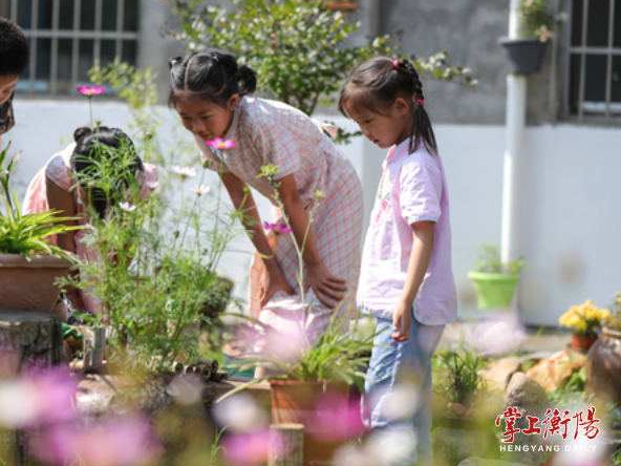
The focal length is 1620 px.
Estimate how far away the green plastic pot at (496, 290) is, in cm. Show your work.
Endpoints: (468, 276), (518, 276)
Physical size ≈ 33.5 cm
Size in pixels = 518 − 468 = 50 px
Depth = focal length × physical size / size in pixels = 1620 × 33.5 / 50 = 1085.4 cm
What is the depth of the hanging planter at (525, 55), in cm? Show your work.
Endpoints: (499, 43), (547, 43)
Physical size ≈ 31.7 cm
Size in pixels = 547 − 499 = 48 px
Depth = focal length × physical size / size in pixels = 1620 × 31.7 / 48 = 1069.9 cm
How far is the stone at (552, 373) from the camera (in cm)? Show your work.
Endpoints: (541, 386), (583, 354)
Physical size ≈ 24.4 cm
Size in pixels = √((583 − 541)² + (386 − 354)²) = 53 px
Depth = focal length × physical size / size in pixels = 1620 × 24.4 / 53 = 745.8 cm
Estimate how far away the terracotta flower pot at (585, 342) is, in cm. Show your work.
Endpoints: (570, 339), (596, 339)
Physical size ≈ 12.4 cm
Size in pixels = 596 − 570 = 26 px
Depth = focal length × physical size / size in pixels = 1620 × 12.4 / 26 = 772.6 cm
